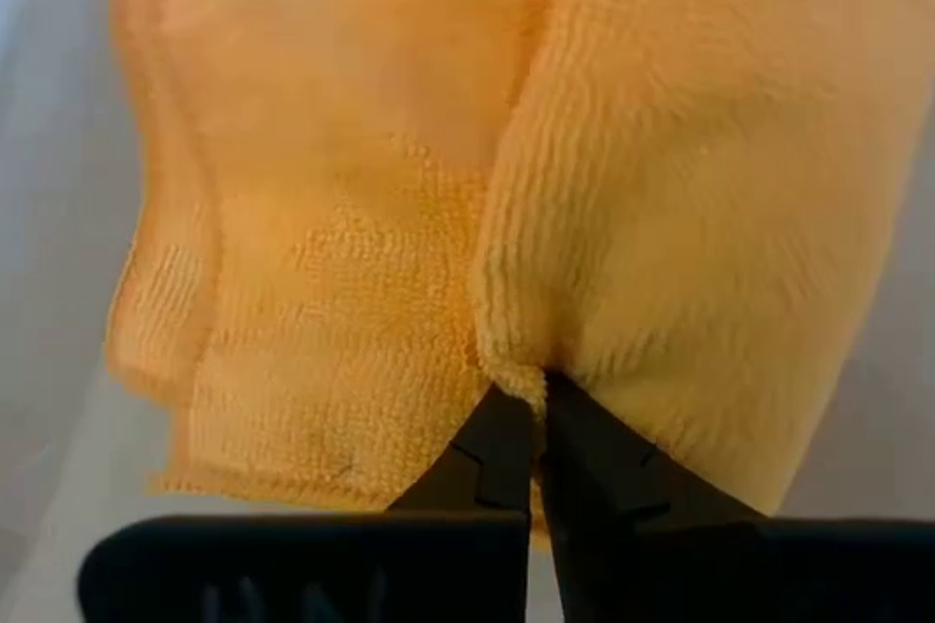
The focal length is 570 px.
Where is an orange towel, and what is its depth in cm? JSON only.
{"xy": [509, 350], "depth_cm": 10.2}
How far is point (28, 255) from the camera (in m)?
0.121
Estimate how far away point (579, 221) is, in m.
0.098
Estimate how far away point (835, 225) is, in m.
0.096
